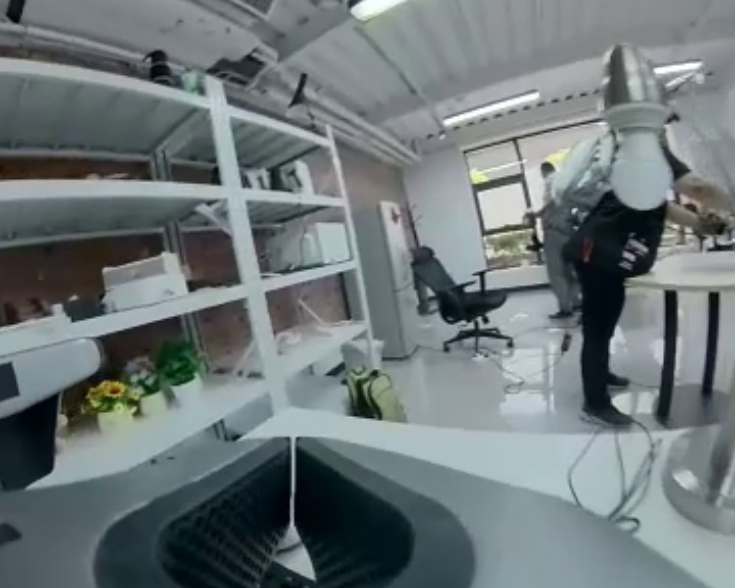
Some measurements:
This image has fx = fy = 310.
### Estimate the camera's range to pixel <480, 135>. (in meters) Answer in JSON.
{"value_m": 4.53}

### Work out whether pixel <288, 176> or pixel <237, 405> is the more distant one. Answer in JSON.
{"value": "pixel <288, 176>"}

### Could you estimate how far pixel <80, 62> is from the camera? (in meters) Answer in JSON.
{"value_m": 0.98}

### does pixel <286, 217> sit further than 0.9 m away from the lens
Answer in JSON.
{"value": true}

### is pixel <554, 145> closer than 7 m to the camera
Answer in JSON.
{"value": true}

